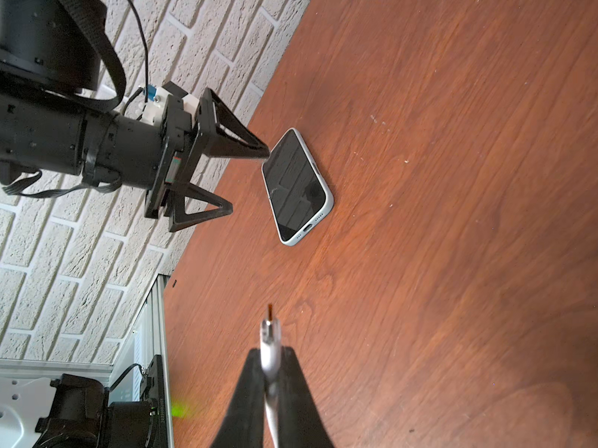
depth of the point at [54, 43]
Give it in centimetres.
Answer:
15.1
The point at [135, 307] or the point at [84, 241], farther from camera?
Answer:
point at [135, 307]
What's the distance from my viewpoint to the point at [121, 255] (centimetres)?
Answer:
52.5
Let me know the depth of the point at [205, 78]. Give it in centimetres.
Answer:
47.7
Tell me the distance between the camera and the point at [349, 195]. Give it in centimetres.
Answer:
24.3
Say the depth of the point at [392, 343]. Give it in centimetres.
Answer:
17.3
